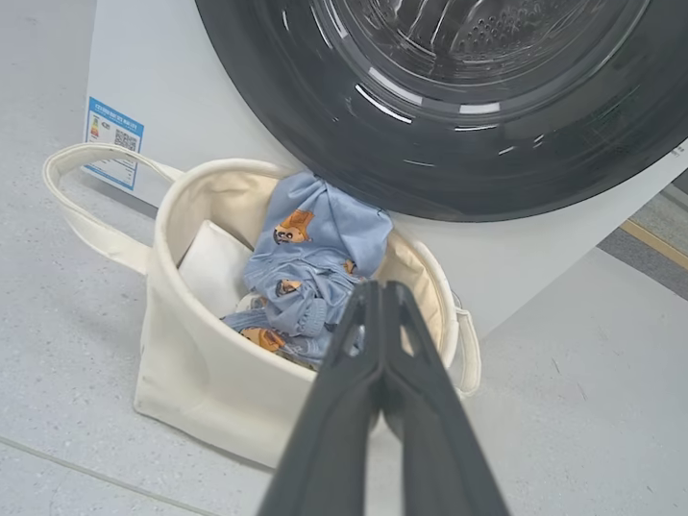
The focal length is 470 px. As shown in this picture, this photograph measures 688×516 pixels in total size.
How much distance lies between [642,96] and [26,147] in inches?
30.15

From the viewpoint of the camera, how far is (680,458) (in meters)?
0.835

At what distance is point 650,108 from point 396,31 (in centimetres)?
25.5

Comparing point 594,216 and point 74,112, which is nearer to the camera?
point 594,216

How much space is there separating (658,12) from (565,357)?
67.8 cm

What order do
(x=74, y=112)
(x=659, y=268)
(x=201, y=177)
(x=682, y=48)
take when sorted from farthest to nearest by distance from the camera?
1. (x=659, y=268)
2. (x=74, y=112)
3. (x=201, y=177)
4. (x=682, y=48)

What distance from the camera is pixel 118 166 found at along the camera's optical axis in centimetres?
63.2

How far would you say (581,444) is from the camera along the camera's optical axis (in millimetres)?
753

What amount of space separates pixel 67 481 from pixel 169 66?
42.1 cm

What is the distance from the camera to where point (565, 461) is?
0.715m

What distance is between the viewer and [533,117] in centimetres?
44.6

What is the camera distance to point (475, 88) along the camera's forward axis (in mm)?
468

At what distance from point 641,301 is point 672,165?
2.768 ft

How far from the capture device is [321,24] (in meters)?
0.449

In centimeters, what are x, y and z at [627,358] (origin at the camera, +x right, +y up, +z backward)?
(61.6, -22.2, -96.1)

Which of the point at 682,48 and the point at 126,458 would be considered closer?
the point at 682,48

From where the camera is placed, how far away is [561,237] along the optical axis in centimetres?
53.6

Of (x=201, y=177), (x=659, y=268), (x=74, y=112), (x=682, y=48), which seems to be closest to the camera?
(x=682, y=48)

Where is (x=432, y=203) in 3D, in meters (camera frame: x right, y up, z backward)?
(0.096, 0.059, -0.501)

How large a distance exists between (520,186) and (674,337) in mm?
954

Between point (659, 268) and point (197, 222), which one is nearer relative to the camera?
point (197, 222)

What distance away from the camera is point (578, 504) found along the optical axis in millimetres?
674

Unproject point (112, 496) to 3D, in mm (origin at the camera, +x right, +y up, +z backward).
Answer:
(-215, -223, -464)
